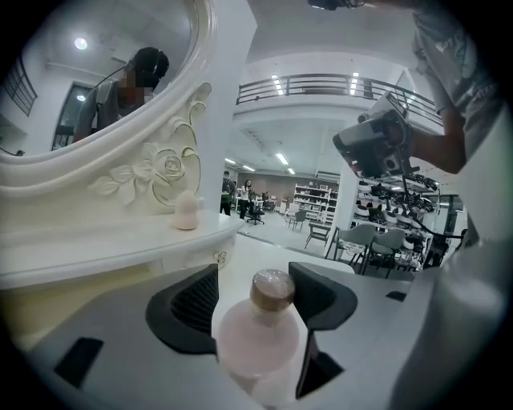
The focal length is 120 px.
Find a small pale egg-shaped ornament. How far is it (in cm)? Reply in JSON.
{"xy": [186, 211], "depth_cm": 15.8}
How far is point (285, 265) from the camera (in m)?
0.268
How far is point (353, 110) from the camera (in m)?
1.392
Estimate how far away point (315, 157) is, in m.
3.612
